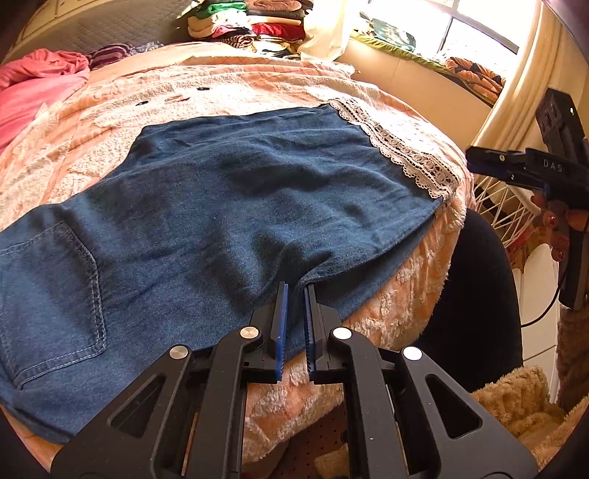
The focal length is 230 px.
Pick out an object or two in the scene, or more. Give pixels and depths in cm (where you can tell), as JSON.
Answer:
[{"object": "peach bedspread", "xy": [258, 88], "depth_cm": 35.8}, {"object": "white lace hem", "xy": [401, 155]}, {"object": "window", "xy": [479, 33]}]

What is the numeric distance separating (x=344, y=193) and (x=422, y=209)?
8.1 centimetres

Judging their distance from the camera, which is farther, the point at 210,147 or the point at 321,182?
the point at 321,182

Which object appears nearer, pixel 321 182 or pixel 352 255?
pixel 352 255

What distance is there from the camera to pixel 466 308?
0.182 metres

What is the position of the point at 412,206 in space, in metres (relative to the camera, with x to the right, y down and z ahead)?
(0.112, -0.028, 0.192)

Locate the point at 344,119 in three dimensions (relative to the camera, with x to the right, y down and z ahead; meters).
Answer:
(0.063, -0.145, 0.252)

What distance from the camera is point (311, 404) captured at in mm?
126

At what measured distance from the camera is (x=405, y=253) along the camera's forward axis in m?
0.173

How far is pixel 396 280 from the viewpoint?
0.175m

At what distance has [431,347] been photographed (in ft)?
0.648

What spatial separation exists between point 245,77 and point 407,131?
13.23 inches

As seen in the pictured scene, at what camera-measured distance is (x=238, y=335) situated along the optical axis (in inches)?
2.86

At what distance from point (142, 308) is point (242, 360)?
78mm

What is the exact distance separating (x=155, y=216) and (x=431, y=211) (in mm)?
231

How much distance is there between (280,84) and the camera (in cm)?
37.0

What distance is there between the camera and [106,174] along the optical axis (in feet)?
0.533

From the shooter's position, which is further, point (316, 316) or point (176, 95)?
point (176, 95)
